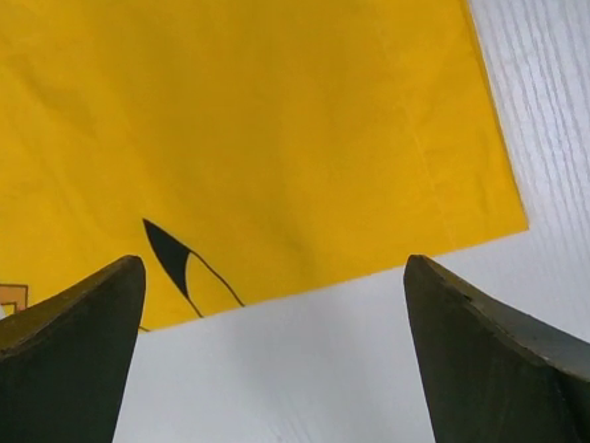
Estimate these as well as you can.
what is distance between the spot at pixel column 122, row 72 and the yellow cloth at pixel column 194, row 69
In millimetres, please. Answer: I get 45 mm.
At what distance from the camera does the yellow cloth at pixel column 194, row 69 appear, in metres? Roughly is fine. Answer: It's 0.29 m away.
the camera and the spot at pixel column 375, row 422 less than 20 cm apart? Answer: No.
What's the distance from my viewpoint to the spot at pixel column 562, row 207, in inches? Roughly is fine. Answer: Approximately 11 in.
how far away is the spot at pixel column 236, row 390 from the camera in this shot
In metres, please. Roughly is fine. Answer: The camera is 0.38 m from the spot at pixel column 236, row 390.
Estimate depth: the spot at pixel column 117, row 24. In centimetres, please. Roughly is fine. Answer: Close to 29 cm.
